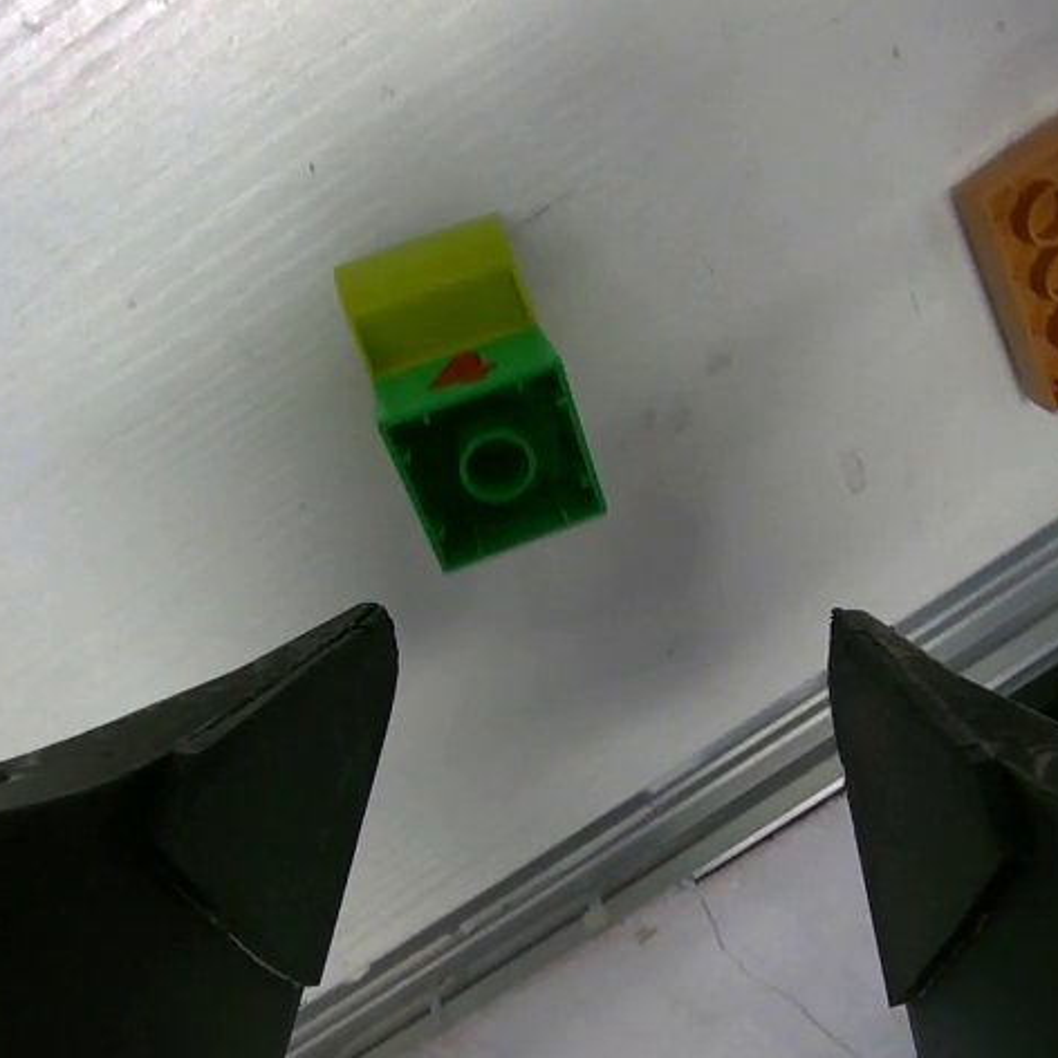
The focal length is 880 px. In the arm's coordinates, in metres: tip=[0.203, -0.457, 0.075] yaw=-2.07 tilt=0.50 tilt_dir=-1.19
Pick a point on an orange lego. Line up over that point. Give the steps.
Orange lego: at (1054, 252)
Where the gripper would land: (528, 477)
Offset right in the picture ~ 0.122 m
Offset up in the picture ~ 0.045 m
Picture right, in the arm's axes = (cos(yaw), sin(yaw)) = (cos(-2.07), sin(-2.07)) = (-0.479, -0.878)
Picture up, in the arm's axes = (-sin(yaw), cos(yaw)) = (0.878, -0.479)
Move = offset right * picture right + offset up * picture up = 0.122 * (-0.479, -0.878) + 0.045 * (0.878, -0.479) = (-0.019, -0.129) m
Goal = tip + move = (0.203, -0.457) + (-0.019, -0.129) = (0.184, -0.586) m
Distance to move = sqrt((-0.019)**2 + (-0.129)**2) = 0.130 m
Lined up to begin with (within 0.02 m)? 0.130 >= 0.02, so no
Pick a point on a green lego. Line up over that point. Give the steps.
Green lego: at (489, 465)
Where the gripper would land: (528, 477)
Offset right in the picture ~ -0.014 m
Offset up in the picture ~ 0.021 m
Picture right, in the arm's axes = (cos(yaw), sin(yaw)) = (cos(-2.07), sin(-2.07)) = (-0.479, -0.878)
Picture up, in the arm's axes = (-sin(yaw), cos(yaw)) = (0.878, -0.479)
Move = offset right * picture right + offset up * picture up = -0.014 * (-0.479, -0.878) + 0.021 * (0.878, -0.479) = (0.025, 0.002) m
Goal = tip + move = (0.203, -0.457) + (0.025, 0.002) = (0.228, -0.455) m
Distance to move = sqrt(0.025**2 + 0.002**2) = 0.025 m
Lined up to begin with (within 0.02 m)? 0.025 >= 0.02, so no
